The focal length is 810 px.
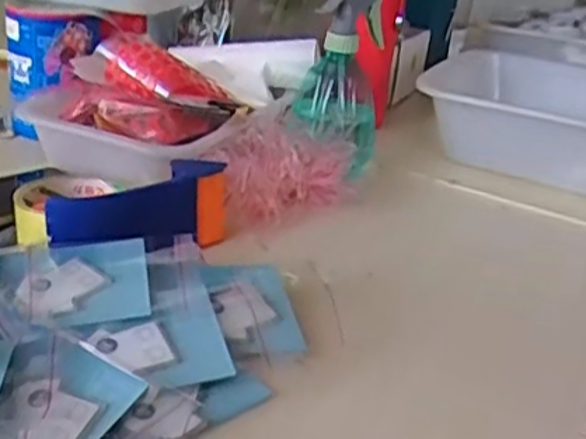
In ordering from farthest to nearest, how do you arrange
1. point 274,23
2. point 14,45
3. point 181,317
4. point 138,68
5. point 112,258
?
point 274,23 → point 14,45 → point 138,68 → point 112,258 → point 181,317

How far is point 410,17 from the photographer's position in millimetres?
1026

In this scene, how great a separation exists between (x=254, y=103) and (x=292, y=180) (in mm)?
133

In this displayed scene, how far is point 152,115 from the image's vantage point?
0.67m

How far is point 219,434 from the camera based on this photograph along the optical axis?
42.8 cm

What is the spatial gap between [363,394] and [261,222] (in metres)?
0.21

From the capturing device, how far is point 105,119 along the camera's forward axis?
2.249 feet

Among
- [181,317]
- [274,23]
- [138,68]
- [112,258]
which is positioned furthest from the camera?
[274,23]

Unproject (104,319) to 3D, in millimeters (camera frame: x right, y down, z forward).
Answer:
(-113, 60, 480)

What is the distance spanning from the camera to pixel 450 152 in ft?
2.72

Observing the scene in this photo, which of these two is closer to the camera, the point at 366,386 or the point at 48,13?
the point at 366,386

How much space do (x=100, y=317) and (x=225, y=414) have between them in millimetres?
100

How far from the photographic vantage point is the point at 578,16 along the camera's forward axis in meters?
1.21

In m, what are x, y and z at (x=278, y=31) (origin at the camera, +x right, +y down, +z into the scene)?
(-0.016, -0.204, 0.873)

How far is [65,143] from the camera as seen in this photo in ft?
2.24

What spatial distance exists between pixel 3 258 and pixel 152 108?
21.1 cm

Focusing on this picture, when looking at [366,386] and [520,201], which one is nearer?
[366,386]

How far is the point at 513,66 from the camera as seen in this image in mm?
1003

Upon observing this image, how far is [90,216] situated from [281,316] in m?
0.15

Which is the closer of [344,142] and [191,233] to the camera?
[191,233]

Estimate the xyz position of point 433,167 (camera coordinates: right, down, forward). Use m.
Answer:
(0.142, -0.052, 0.821)

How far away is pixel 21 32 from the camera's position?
2.455 ft

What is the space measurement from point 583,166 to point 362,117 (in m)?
0.21
